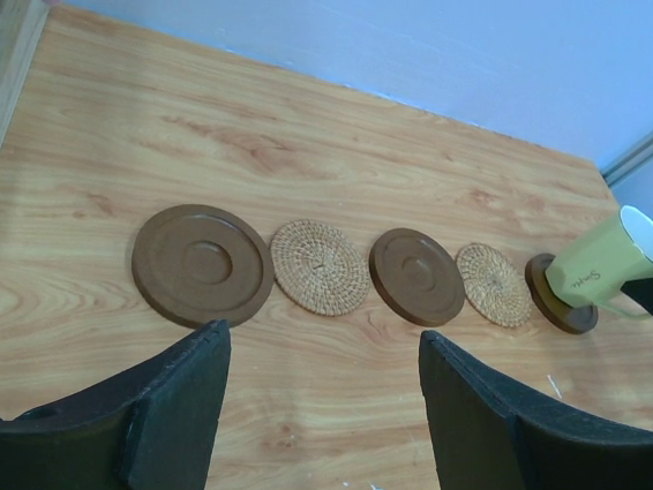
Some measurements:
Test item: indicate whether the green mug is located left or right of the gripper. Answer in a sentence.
Measured against the claw, the green mug lies right.

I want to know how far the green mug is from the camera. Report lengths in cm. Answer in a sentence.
The distance from the camera to the green mug is 45.7 cm.

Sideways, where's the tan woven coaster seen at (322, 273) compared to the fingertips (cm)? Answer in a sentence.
For the fingers to line up with the tan woven coaster seen at (322, 273), the hand should shift 0.6 cm left.

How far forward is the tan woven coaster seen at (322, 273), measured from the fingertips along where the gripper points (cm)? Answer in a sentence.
The axial distance from the jaws to the tan woven coaster seen at (322, 273) is 18.3 cm.

